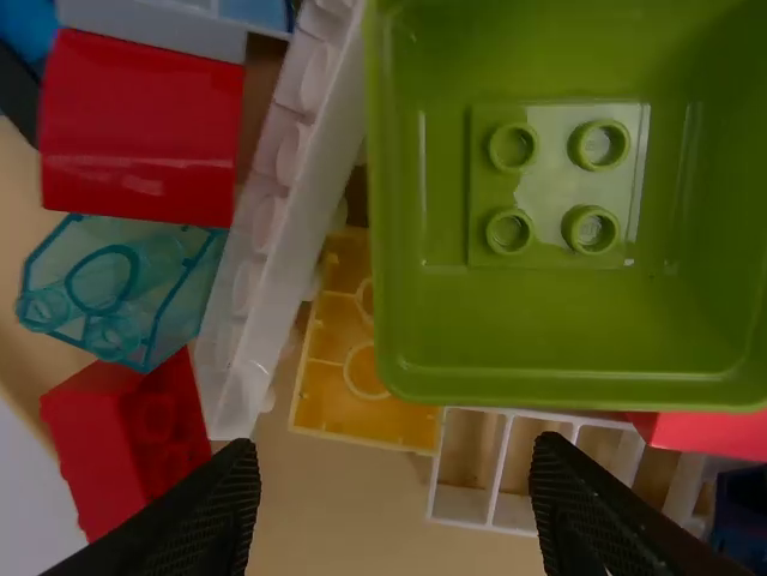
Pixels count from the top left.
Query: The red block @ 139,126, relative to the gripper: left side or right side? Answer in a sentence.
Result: To bring the tool in line with the red block @ 139,126, nudge it left.
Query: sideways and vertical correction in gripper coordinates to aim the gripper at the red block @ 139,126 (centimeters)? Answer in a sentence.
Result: To center the red block @ 139,126 on the tool axis, the gripper moves 4.9 cm left and 6.2 cm up.
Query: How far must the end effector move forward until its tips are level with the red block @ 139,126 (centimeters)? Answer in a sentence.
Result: Along where the gripper points, the separation between its tips and the red block @ 139,126 is 2.4 cm.
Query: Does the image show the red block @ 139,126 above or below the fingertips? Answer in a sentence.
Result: The red block @ 139,126 appears above the fingertips in the image.
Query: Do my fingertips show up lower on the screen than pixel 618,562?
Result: No.
